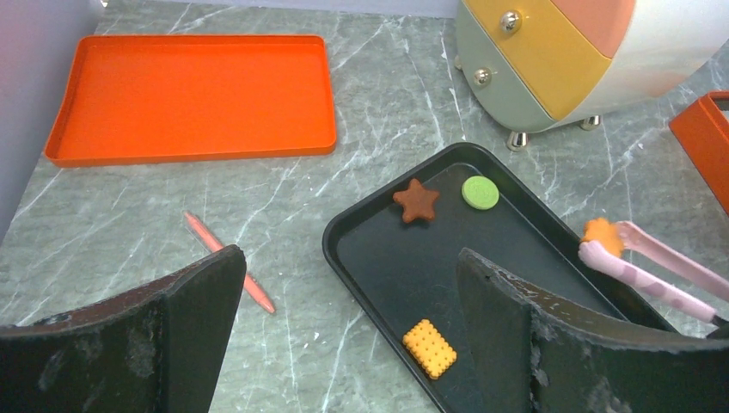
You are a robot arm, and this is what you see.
(1) I'd like to know the width of the round cookie at pixel column 479, row 191. Answer in a sentence.
Solution: The estimated width of the round cookie at pixel column 479, row 191 is 44 millimeters.
(2) Could you tell me how long the orange box at pixel column 178, row 98 is in the real world? Answer in a sentence.
Solution: From one end to the other, the orange box at pixel column 178, row 98 is roughly 325 millimeters.
(3) Give me the depth of the black tray. Answer in a sentence.
Solution: The distance between the camera and the black tray comes out to 399 millimeters.
